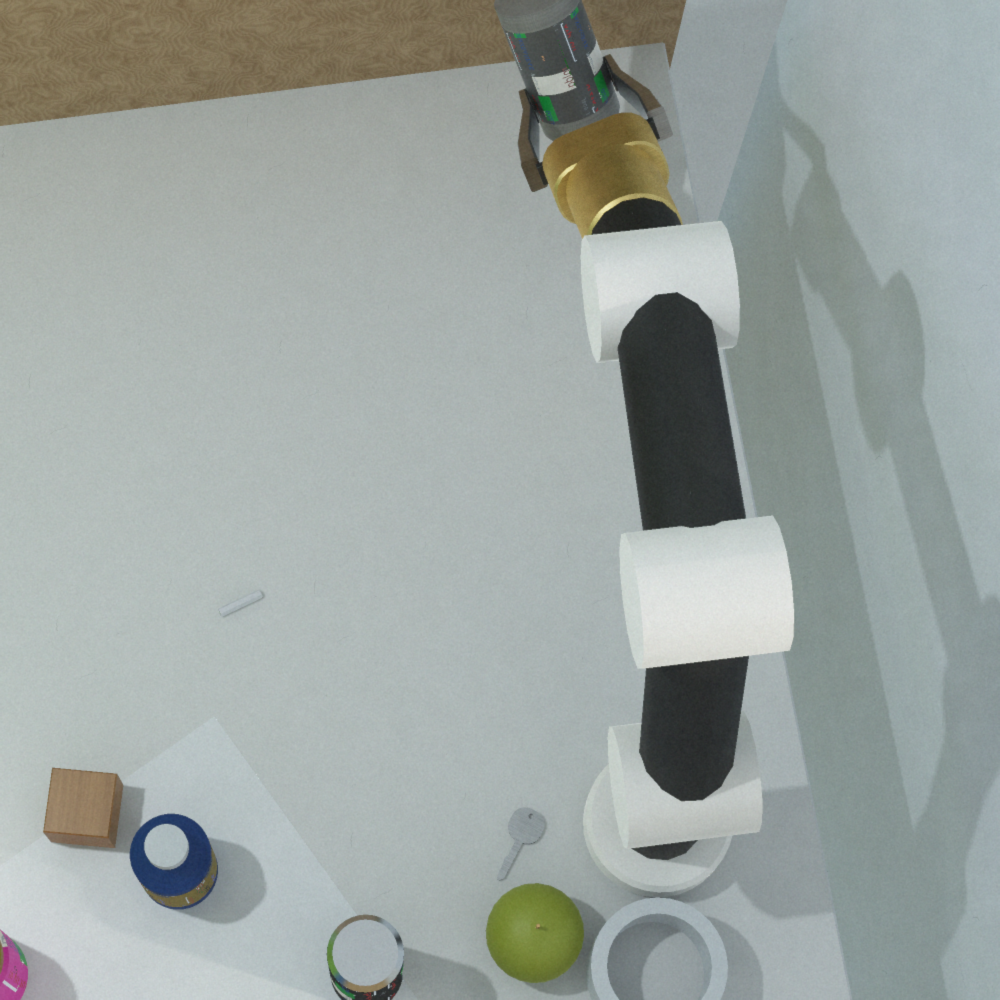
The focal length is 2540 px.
**How far is the surface at (168, 797) from where the picture was taken?**
From where the picture was taken, the surface at (168, 797) is about 190cm away.

**How far away does the can at (365, 959) sit from the point where this was shot?**
In this image, the depth of the can at (365, 959) is roughly 174cm.

**How much distance separates the camera from the block at (83, 807)?**
Measured from the camera, the block at (83, 807) is 185cm away.

**Depth to the bottle at (174, 861), please.**
The picture puts the bottle at (174, 861) at a depth of 177cm.

**Measure the bottle at (174, 861) to the block at (83, 807), straight line.**
The actual distance between the bottle at (174, 861) and the block at (83, 807) is close to 11cm.

**If I'm looking through this camera, how far away is the surface at (333, 982)?**
From the viewpoint of this photo, the surface at (333, 982) is 180cm away.

**What's the z-distance of the surface at (662, 145) from the camera?**
From the look of it, the surface at (662, 145) is 207cm from the camera.

**What depth does the camera see the surface at (710, 340) at?**
In this image, the depth of the surface at (710, 340) is roughly 163cm.

